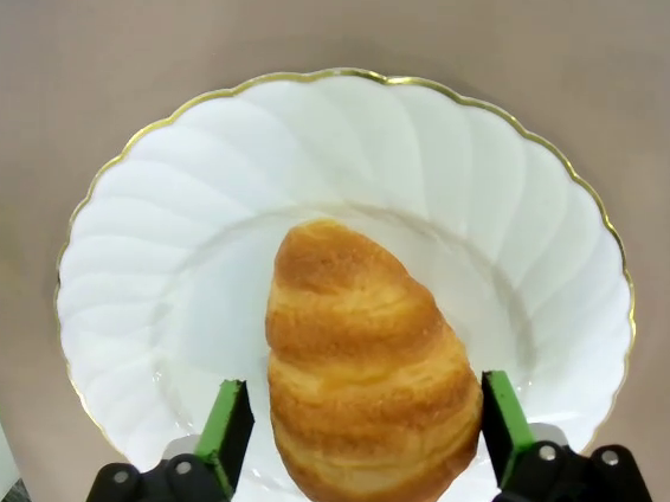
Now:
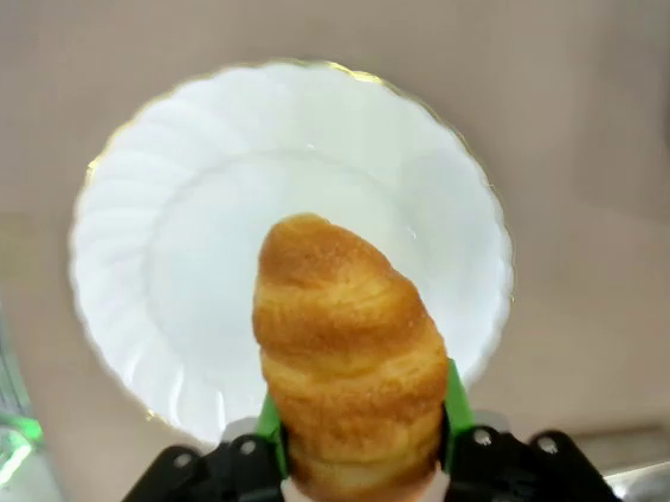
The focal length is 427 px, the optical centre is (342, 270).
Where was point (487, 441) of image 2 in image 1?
on the gripper
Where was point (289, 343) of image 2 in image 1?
moved
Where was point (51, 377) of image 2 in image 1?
[23, 394]
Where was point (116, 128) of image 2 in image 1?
[147, 129]
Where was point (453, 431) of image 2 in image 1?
on the gripper
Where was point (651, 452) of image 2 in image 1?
out of view
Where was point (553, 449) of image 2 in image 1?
on the gripper
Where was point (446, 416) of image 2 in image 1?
on the gripper
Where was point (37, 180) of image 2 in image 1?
[26, 171]
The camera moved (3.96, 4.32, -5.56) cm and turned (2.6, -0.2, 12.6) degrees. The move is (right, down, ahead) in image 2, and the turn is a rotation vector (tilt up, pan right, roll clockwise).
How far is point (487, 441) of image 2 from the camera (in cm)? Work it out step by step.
Match in image 1: it moves with the camera, so can't triangulate
Depth ≈ 10.2 cm
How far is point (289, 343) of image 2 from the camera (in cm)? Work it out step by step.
Match in image 1: it moved, so can't triangulate
Depth ≈ 11.0 cm
